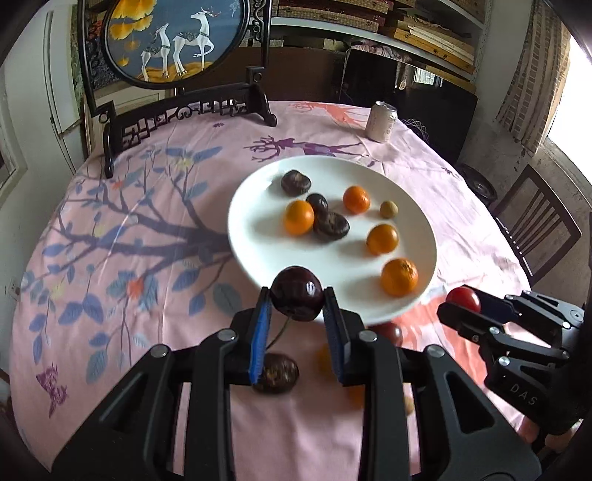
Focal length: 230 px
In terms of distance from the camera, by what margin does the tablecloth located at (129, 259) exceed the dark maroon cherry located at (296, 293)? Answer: 0.12 m
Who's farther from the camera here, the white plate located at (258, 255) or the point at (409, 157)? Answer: the point at (409, 157)
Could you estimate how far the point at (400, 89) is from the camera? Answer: 2.03 m
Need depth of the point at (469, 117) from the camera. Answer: 1.04 m
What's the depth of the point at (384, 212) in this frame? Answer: 0.29 m
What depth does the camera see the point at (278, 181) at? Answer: 0.31 m
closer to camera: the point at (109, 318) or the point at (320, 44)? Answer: the point at (109, 318)
